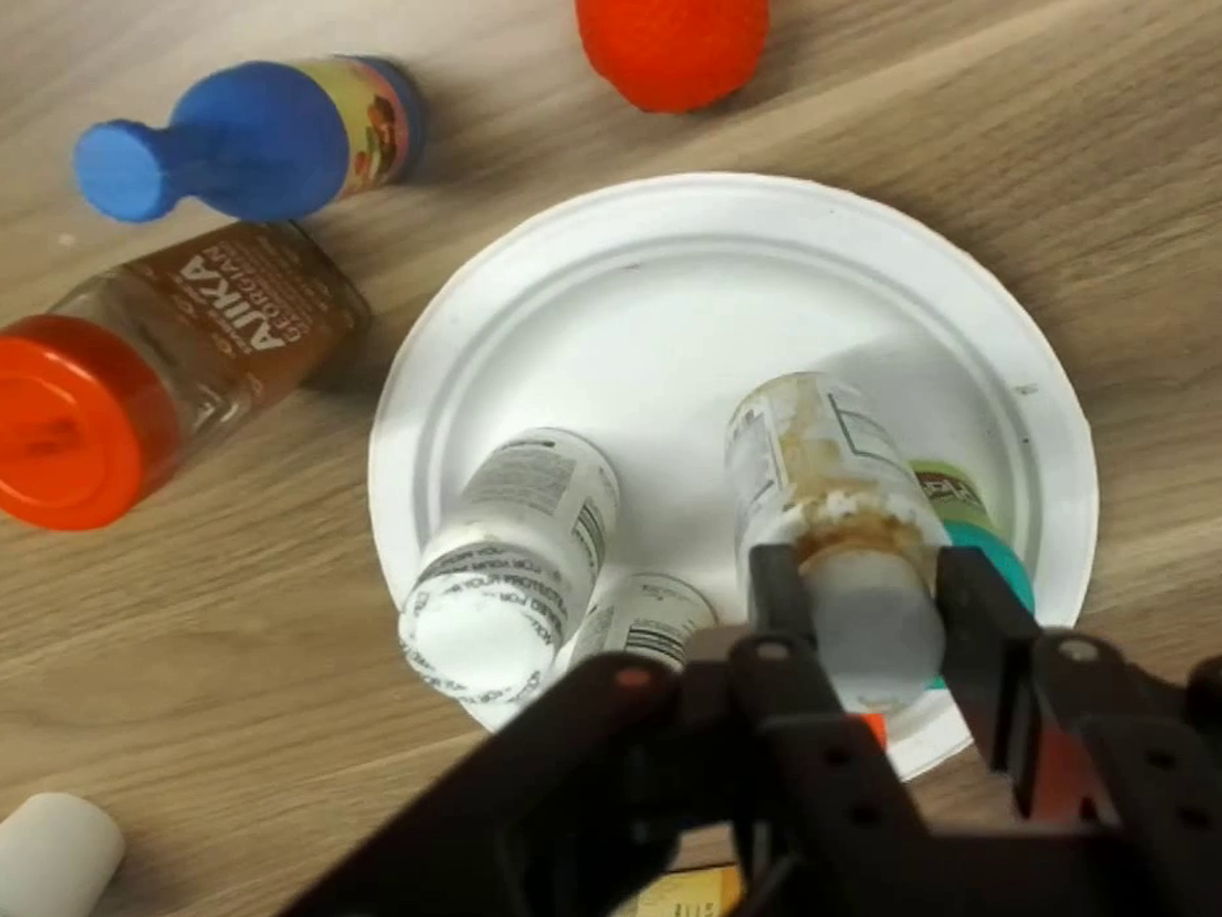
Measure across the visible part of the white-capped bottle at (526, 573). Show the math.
Physical span: about 4.3 cm
Edges: (440, 523), (585, 608)
Span in pixels = sqrt((585 - 440)^2 + (608 - 523)^2) = 168 px
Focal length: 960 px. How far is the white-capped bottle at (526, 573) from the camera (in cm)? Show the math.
Distance = focal length * physical span / span in pixels = 960 * 4.3 / 168 = 24.6 cm
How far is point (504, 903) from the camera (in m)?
0.086
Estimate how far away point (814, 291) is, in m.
0.269
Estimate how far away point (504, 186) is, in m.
0.271
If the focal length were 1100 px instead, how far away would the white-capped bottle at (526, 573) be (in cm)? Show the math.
Distance = focal length * physical span / span in pixels = 1100 * 4.3 / 168 = 28.2 cm
